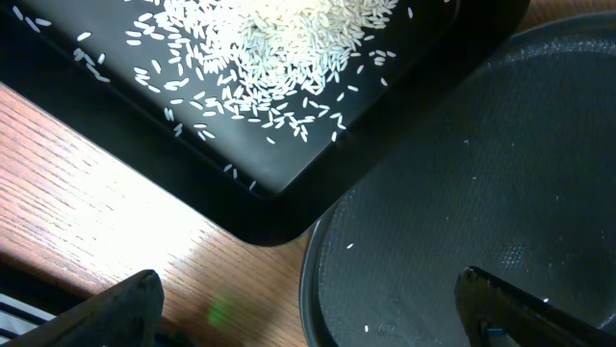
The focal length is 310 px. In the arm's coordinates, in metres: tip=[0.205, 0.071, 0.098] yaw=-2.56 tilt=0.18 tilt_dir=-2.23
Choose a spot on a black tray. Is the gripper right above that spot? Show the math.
Black tray: at (304, 173)
Where the gripper would land: (280, 161)
Gap right in the image ≈ 0.015 m
Gap up in the image ≈ -0.009 m
Image right, in the arm's axes = (cos(yaw), sin(yaw)) = (cos(-2.56), sin(-2.56)) = (-0.836, -0.549)
Image up, in the arm's axes = (-sin(yaw), cos(yaw)) = (0.549, -0.836)
Move = gap right × image right + gap up × image up = 0.015 × (-0.836, -0.549) + (-0.009) × (0.549, -0.836) = (-0.017, -0.001) m
Goal = tip + move = (0.205, 0.071) + (-0.017, -0.001) = (0.188, 0.070) m
Length of the move = √((-0.017)² + (-0.001)²) = 0.017 m
Lined up (within 0.02 m)? 0.017 < 0.02, so yes
